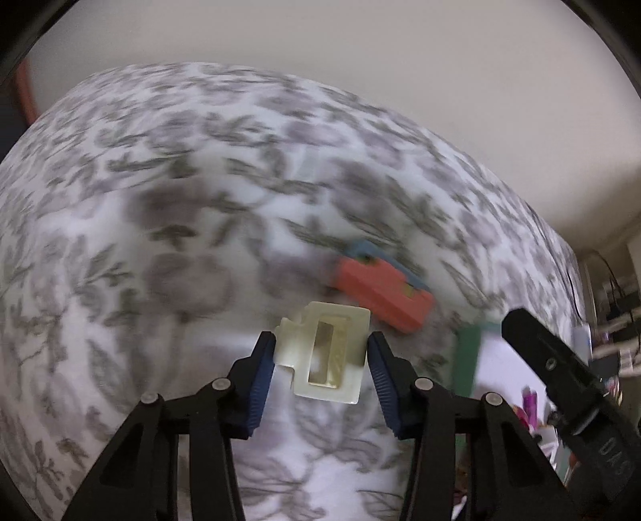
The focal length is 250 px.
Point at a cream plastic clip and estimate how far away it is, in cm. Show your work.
Pixel: (323, 346)
Endpoints: (312, 398), (325, 302)
Apparent size = sqrt((325 - 312)^2 + (398 - 302)^2) = 97 px
True size ≈ 4.9 cm
Distance from the camera = focal length * true size / apparent size = 250 * 4.9 / 97 = 12.6 cm
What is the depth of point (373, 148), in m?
0.24
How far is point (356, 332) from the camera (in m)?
0.12
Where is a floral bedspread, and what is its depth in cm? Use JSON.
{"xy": [179, 206], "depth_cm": 16.3}
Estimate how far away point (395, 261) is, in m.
0.17
